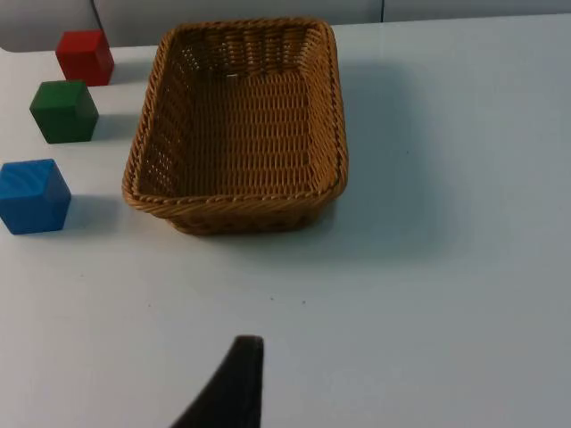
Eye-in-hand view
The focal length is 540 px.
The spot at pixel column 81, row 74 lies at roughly 68.5 cm from the camera.
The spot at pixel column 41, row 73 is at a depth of 72.6 cm.
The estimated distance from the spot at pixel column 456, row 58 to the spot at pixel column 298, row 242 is 35.2 cm.
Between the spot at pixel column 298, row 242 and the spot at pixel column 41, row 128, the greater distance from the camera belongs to the spot at pixel column 41, row 128.
